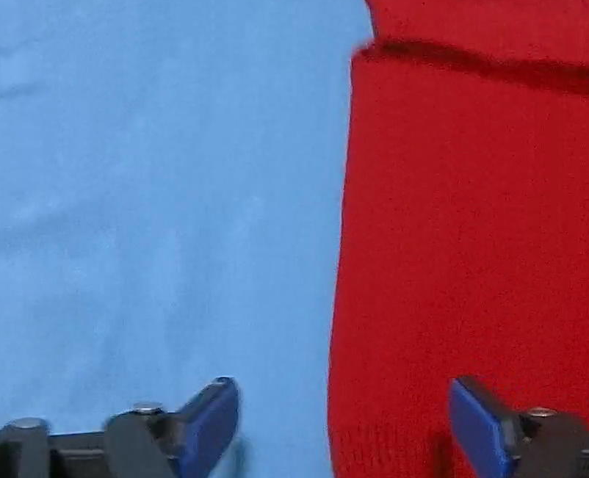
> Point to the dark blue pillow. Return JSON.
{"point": null}
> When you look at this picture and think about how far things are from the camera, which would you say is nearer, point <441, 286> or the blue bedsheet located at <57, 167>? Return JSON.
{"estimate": "point <441, 286>"}
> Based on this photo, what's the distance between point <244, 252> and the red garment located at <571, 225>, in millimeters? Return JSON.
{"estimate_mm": 164}
